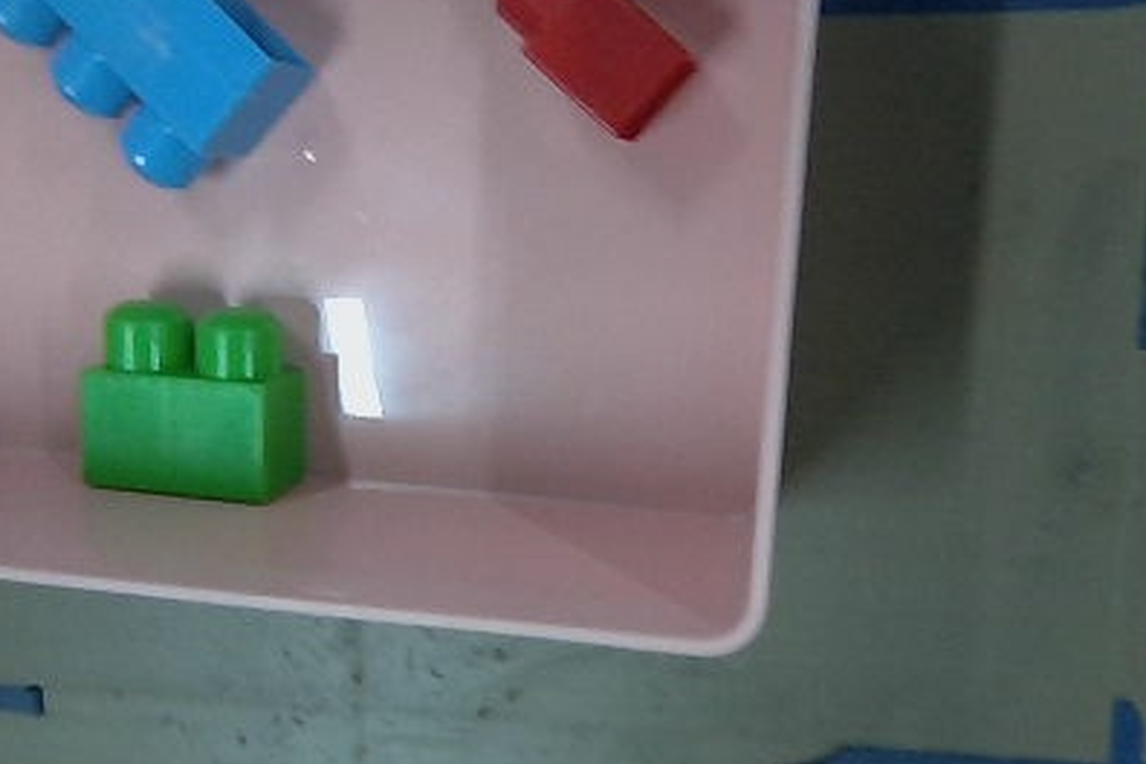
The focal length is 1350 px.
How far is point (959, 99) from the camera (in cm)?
39.3
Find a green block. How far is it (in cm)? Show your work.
Pixel: (189, 412)
Endpoints: (81, 392), (306, 410)
Span in pixels = √((306 - 81)² + (410 - 392)²) = 226 px
Real span ≈ 6.9 cm
Distance from the camera = focal length × real span / span in pixels = 1350 × 6.9 / 226 = 41.2 cm
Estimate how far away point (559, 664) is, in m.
0.447
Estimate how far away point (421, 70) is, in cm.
41.9
